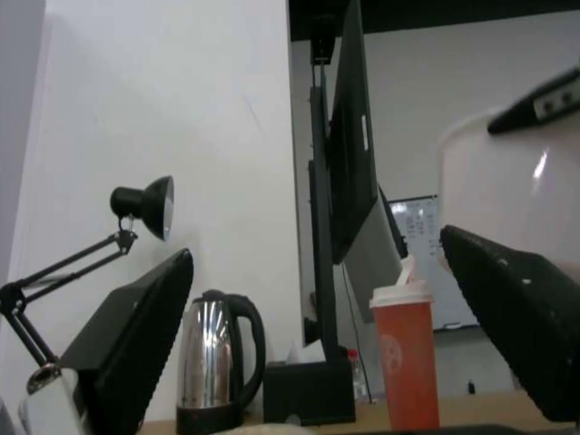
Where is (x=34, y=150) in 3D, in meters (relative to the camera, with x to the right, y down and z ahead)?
(-0.800, -0.158, 0.941)

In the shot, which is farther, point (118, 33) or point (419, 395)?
point (118, 33)

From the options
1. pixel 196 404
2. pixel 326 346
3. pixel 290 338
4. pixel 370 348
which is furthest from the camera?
pixel 370 348

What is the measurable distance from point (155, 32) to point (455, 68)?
3.068 meters

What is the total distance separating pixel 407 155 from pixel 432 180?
29.4cm

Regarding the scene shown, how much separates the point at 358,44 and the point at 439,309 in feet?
7.266

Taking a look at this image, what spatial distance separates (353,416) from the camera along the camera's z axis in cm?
65.4

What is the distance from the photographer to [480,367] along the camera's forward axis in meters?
2.795

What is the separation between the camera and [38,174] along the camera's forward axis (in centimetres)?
93.2

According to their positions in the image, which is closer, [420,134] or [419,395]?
[419,395]

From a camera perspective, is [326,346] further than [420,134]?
No

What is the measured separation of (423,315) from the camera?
39.7 cm

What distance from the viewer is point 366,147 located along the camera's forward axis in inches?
33.20

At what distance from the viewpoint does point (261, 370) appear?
2.308 ft

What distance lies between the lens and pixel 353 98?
35.59 inches

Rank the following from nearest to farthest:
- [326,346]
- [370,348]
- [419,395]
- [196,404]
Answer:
[419,395] < [196,404] < [326,346] < [370,348]

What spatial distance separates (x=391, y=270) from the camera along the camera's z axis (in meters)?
1.708

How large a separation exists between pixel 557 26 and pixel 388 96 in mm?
1888

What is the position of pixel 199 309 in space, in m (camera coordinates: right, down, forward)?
(-0.213, 0.165, 0.714)

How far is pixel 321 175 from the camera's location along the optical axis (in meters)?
1.018

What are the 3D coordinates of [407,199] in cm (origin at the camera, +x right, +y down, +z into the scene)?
(102.5, -11.1, 261.8)

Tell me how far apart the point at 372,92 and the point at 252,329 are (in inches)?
109.31

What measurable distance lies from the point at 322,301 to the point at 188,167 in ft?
1.715
